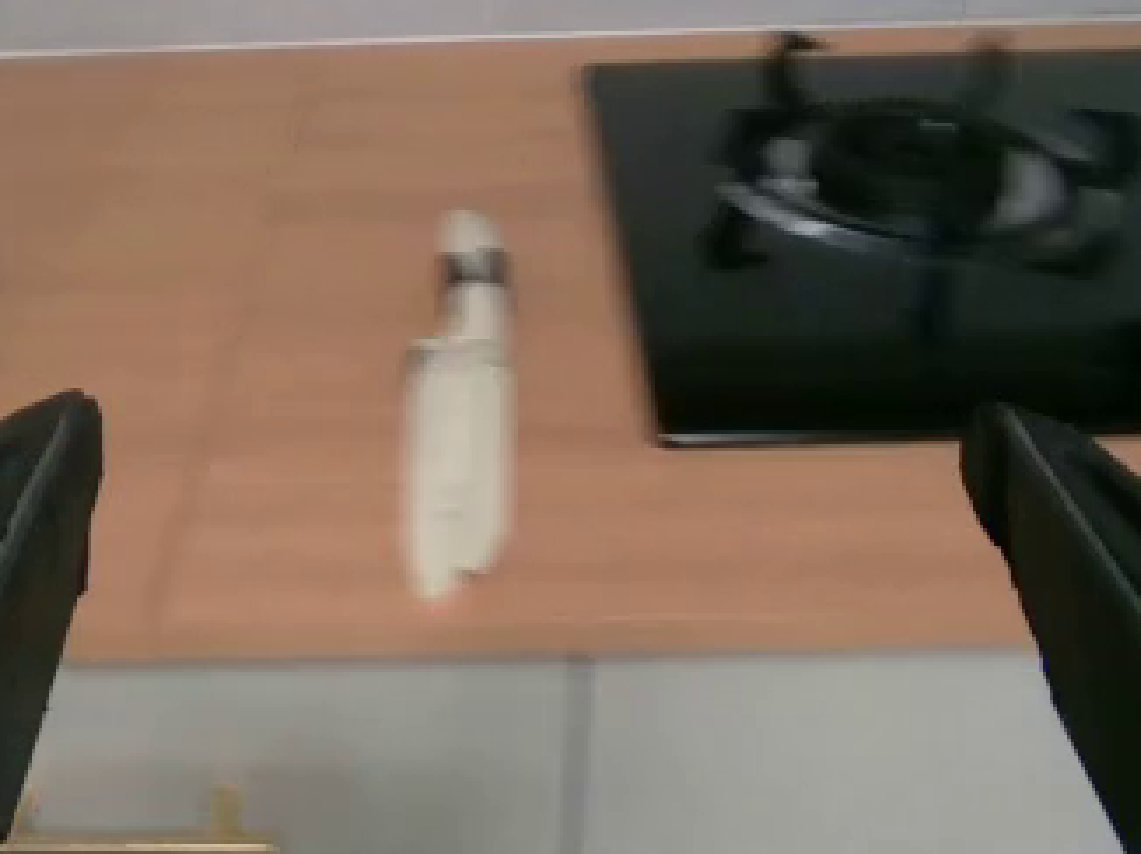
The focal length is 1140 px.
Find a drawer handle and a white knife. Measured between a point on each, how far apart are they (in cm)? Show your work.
Drawer handle: pixel (225, 841), depth ≈ 50.1 cm
White knife: pixel (456, 446), depth ≈ 47.5 cm
Difference in the image plane ≈ 20.2 cm
Depth difference = 50.1 − 47.5 = 2.6 cm
Total distance = √(difference in the image plane² + depth difference²) = √(20.2² + 2.6²) = 20.4 cm
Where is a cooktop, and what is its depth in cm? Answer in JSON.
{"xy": [1118, 250], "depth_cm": 60.4}
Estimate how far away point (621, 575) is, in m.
0.435
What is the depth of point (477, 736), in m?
0.472
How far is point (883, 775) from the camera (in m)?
0.497
